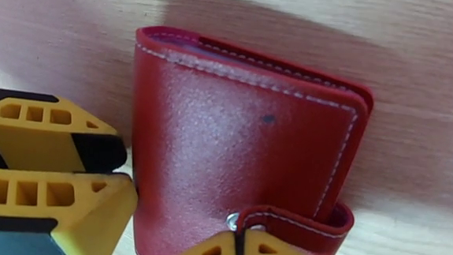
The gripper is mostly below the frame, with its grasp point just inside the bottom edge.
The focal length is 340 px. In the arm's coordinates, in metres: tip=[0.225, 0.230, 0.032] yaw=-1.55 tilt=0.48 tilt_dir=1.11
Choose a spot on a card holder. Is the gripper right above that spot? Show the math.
Card holder: pixel (248, 137)
Where the gripper would land: (273, 199)
Gap right in the picture ≈ -0.002 m
Gap up in the picture ≈ 0.033 m
Picture right, in the arm's axes = (cos(yaw), sin(yaw)) = (cos(-1.55), sin(-1.55)) = (0.021, -1.000)
Picture up, in the arm's axes = (-sin(yaw), cos(yaw)) = (1.000, 0.021)
Move = gap right × picture right + gap up × picture up = -0.002 × (0.021, -1.000) + 0.033 × (1.000, 0.021) = (0.033, 0.003) m
New position = tip + move = (0.225, 0.230) + (0.033, 0.003) = (0.258, 0.233) m
Length of the move = √(0.033² + 0.003²) = 0.033 m
Lined up (within 0.02 m)? 0.033 ≥ 0.02, so no
